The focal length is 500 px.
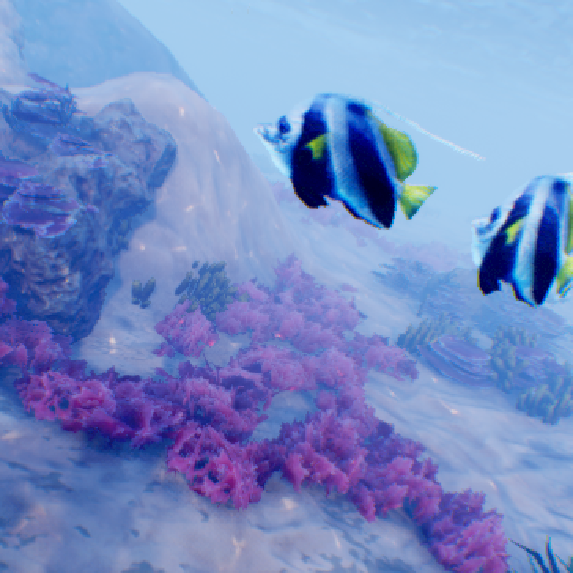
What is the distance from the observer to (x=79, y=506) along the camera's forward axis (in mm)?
3873

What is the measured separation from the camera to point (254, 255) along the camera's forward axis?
12.7m

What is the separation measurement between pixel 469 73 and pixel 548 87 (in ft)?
24.4

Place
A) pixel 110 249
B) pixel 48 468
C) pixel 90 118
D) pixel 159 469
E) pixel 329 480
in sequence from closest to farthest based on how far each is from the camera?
pixel 48 468
pixel 159 469
pixel 329 480
pixel 110 249
pixel 90 118

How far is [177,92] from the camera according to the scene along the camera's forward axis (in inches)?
473

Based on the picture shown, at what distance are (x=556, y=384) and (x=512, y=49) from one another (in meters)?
36.9

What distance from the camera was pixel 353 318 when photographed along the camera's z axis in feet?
42.2

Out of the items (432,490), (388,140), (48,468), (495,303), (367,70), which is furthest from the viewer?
(367,70)

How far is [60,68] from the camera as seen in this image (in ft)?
62.7

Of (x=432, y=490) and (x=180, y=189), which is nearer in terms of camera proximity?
(x=432, y=490)

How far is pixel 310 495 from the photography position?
5.61 m

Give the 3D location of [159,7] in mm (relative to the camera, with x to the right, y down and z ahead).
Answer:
(-17710, -37289, 70853)

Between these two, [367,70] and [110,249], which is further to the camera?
[367,70]

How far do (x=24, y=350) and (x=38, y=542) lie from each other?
3327mm

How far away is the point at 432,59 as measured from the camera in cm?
5440

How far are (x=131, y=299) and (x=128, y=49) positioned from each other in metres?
15.5

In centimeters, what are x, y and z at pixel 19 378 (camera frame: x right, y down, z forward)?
(-323, 111, 559)

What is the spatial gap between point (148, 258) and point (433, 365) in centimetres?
668

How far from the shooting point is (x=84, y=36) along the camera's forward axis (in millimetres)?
19811

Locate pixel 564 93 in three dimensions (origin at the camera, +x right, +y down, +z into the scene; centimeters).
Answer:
(2484, -1722, 5355)

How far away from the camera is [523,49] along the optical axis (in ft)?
135

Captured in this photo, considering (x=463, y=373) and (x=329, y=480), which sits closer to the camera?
(x=329, y=480)

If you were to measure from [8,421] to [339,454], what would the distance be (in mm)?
3785
